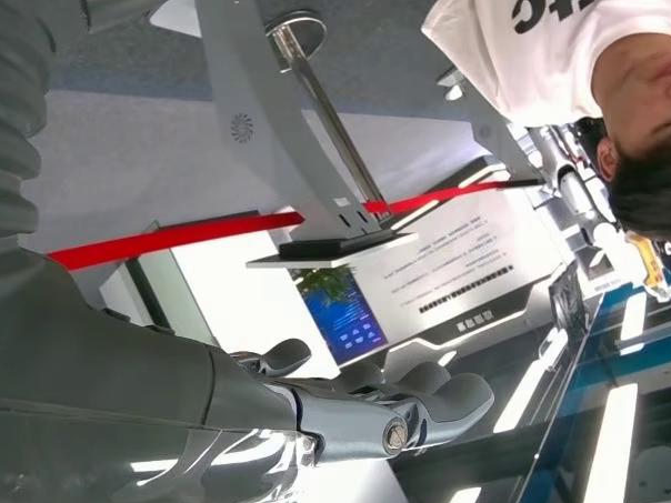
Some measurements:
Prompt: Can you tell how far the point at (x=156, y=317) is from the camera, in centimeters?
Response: ~386.6 centimeters.

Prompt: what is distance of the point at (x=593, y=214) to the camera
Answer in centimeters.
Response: ~173.5 centimeters.

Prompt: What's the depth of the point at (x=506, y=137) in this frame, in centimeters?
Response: ~326.8 centimeters.

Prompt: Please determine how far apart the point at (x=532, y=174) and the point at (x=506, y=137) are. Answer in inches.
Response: ~12.3 inches.

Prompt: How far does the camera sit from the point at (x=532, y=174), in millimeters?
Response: ~3206 millimeters.

